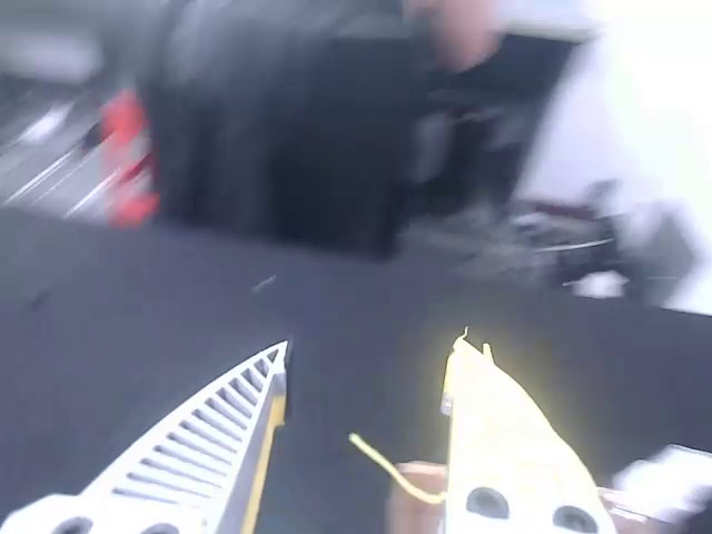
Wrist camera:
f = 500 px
Query: How do the spot at pixel (244, 139) and the spot at pixel (695, 346) compare, which is closer to the camera?
(A) the spot at pixel (244, 139)
(B) the spot at pixel (695, 346)
Result: B
Query: How do the spot at pixel (109, 382) and the spot at pixel (535, 439) compare, which is closer to the camera?
(A) the spot at pixel (535, 439)
(B) the spot at pixel (109, 382)
Result: A
Query: How do the spot at pixel (488, 478) and the spot at pixel (18, 297) compare, which is closer to the camera?
(A) the spot at pixel (18, 297)
(B) the spot at pixel (488, 478)
Result: B
Query: From where this photo was taken, how far away is the spot at pixel (139, 484)?
(A) 0.041 metres
(B) 0.079 metres
(C) 0.021 metres
Result: B
Query: In the actual world, the spot at pixel (695, 346) is how far from the spot at pixel (488, 478)?
(A) 0.517 metres
(B) 0.859 metres
(C) 1.428 metres
Result: A
